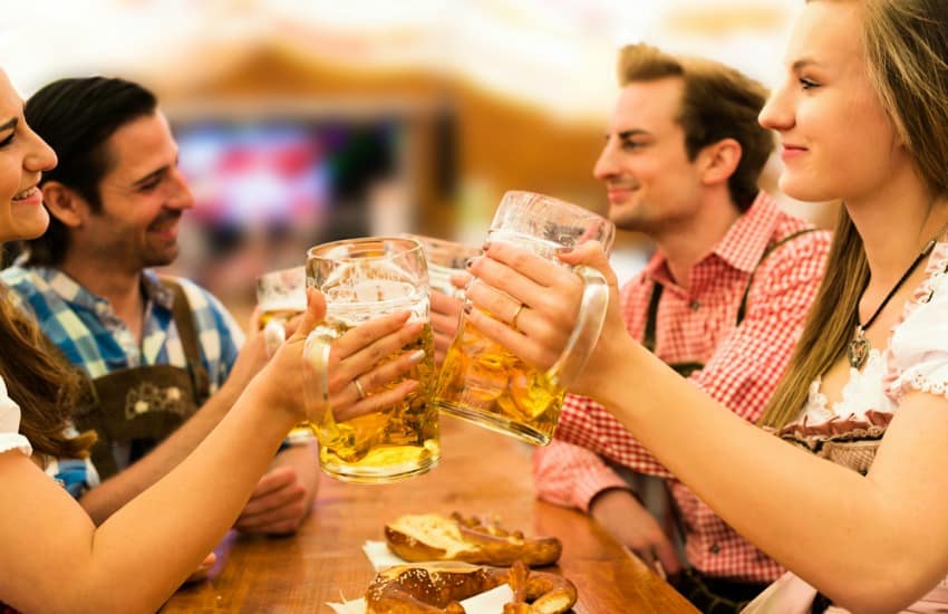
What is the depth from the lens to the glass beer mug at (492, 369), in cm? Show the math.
Edge pixels: (570, 204), (492, 430)
Actual span across the view: about 25.9 cm
Span in pixels = sqrt((570 - 492)^2 + (430 - 204)^2) = 239 px
Focal length: about 960 px
Distance from the camera = focal length * actual span / span in pixels = 960 * 25.9 / 239 = 104.0 cm
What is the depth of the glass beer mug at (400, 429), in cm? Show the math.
Edge pixels: (364, 237), (378, 481)
Actual span across the view: about 25.5 cm
Span in pixels = sqrt((378 - 364)^2 + (481 - 237)^2) = 244 px
Distance from the camera = focal length * actual span / span in pixels = 960 * 25.5 / 244 = 100.3 cm
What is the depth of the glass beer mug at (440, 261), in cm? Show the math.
Edge pixels: (409, 236), (480, 251)
Actual span across the view: about 10.8 cm
Span in pixels = sqrt((480 - 409)^2 + (251 - 236)^2) = 73 px
Distance from the camera = focal length * actual span / span in pixels = 960 * 10.8 / 73 = 142.0 cm
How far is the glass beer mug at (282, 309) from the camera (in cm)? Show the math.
Edge pixels: (284, 268), (289, 442)
Actual span across the view: about 25.8 cm
Span in pixels = sqrt((289 - 284)^2 + (442 - 268)^2) = 174 px
Distance from the camera = focal length * actual span / span in pixels = 960 * 25.8 / 174 = 142.3 cm
